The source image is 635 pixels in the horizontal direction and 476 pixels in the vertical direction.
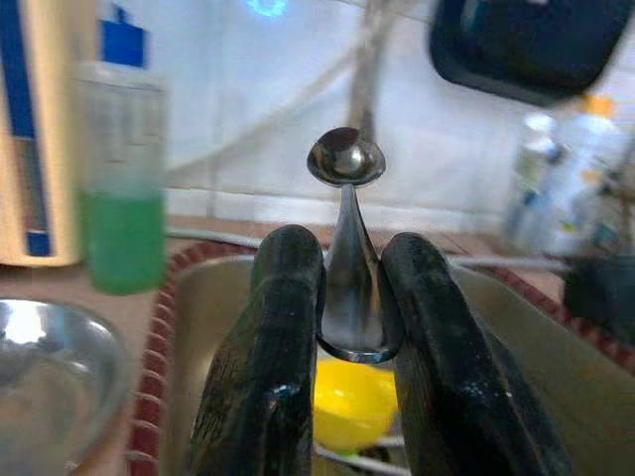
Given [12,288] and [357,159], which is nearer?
[357,159]

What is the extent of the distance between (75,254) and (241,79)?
0.861 feet

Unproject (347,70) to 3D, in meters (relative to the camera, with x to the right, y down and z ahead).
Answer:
(0.033, -0.201, 0.478)

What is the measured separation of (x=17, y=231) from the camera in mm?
285

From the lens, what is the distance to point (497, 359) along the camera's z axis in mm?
63

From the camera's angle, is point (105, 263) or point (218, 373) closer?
point (218, 373)

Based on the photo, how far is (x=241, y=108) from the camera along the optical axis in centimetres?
46.5

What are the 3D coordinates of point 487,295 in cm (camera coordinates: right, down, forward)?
(21.4, 7.3, 51.0)

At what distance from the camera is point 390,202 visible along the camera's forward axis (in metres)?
0.57

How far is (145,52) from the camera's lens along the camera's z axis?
280 mm

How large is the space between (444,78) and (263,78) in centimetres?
24.1

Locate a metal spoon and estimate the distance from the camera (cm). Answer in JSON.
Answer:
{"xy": [345, 218], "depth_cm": 12.8}

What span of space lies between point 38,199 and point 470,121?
51.6cm

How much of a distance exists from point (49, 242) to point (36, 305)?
0.235ft

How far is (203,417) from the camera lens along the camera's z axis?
6.0 centimetres

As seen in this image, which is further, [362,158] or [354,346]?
[362,158]

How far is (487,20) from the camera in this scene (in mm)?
458

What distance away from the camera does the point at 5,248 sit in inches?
11.31
